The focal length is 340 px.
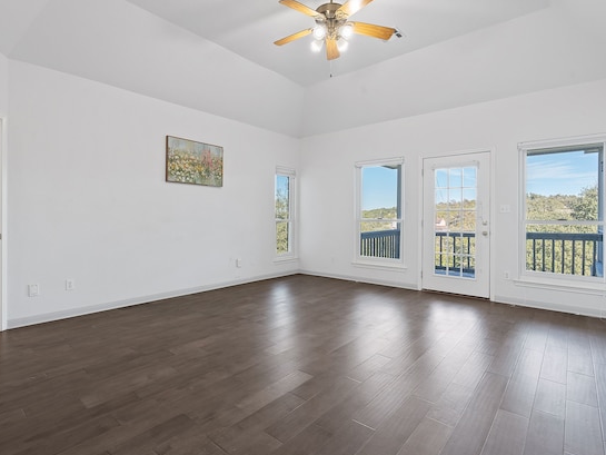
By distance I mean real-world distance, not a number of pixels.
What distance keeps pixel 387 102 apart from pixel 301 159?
2.20 meters

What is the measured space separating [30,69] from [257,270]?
4.21 metres

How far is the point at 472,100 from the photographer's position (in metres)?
4.89

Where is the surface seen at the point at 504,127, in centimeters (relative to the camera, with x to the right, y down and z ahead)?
(276, -137, 472)

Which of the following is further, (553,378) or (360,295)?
(360,295)

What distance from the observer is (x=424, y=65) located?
469 centimetres

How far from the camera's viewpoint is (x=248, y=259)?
19.9 feet

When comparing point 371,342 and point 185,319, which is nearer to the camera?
point 371,342

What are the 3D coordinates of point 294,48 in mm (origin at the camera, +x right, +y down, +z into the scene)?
(-124, -2407, 4553)

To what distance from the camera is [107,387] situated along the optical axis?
231 centimetres

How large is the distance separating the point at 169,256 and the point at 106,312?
1.10m

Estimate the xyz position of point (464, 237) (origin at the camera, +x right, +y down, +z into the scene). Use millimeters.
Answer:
(2422, 151, 5153)

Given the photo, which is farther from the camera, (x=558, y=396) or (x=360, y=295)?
(x=360, y=295)

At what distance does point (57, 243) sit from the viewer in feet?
12.5

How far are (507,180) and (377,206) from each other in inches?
81.8

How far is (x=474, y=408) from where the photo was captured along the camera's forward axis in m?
2.13

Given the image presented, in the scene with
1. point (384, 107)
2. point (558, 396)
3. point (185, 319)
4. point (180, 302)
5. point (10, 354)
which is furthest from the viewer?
point (384, 107)

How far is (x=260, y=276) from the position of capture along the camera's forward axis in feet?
20.7

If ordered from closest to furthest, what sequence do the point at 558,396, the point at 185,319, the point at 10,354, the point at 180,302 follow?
1. the point at 558,396
2. the point at 10,354
3. the point at 185,319
4. the point at 180,302

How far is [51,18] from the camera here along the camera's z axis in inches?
129

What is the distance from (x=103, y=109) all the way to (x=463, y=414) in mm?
4798

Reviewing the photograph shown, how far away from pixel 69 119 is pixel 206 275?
2778mm

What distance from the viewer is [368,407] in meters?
2.12
